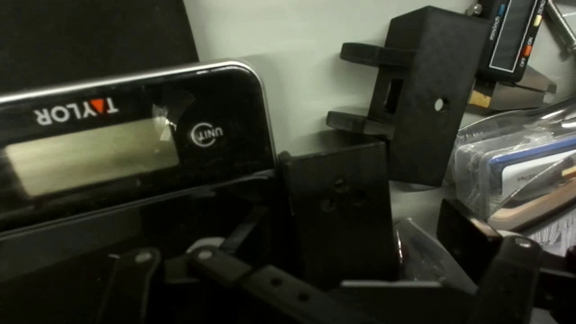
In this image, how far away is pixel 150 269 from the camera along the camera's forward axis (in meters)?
0.098

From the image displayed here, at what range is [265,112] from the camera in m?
0.145

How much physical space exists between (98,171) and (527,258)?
16.0cm

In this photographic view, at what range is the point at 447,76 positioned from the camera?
0.473 ft

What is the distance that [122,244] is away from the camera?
143 millimetres

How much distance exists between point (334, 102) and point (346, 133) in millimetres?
18

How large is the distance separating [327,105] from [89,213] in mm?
123

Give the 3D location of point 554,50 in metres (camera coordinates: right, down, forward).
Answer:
(0.150, -0.064, 0.187)

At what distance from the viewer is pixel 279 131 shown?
0.177m

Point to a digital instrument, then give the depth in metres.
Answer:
(509, 40), 0.166 metres

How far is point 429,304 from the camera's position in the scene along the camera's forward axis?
0.289 feet

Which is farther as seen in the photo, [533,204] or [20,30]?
[533,204]

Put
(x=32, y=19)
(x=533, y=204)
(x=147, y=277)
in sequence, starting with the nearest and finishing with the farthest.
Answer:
(x=147, y=277) < (x=32, y=19) < (x=533, y=204)

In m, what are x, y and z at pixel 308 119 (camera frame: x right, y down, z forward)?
(0.010, -0.024, 0.178)

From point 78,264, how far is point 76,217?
0.83 inches

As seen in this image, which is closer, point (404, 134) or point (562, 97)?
point (404, 134)

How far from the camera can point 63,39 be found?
130 mm

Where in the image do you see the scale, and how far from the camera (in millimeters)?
(197, 157), 142 millimeters

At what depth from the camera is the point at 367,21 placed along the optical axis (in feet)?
0.555
